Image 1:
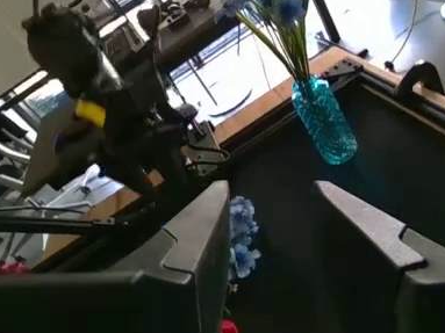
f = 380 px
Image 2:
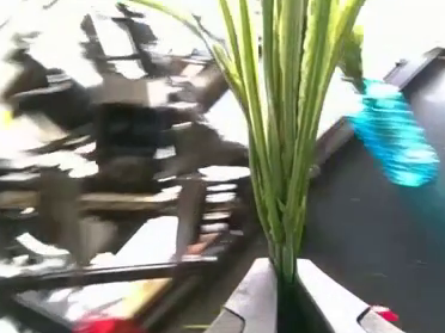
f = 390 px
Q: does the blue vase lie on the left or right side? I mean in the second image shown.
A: right
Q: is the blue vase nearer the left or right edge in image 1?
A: right
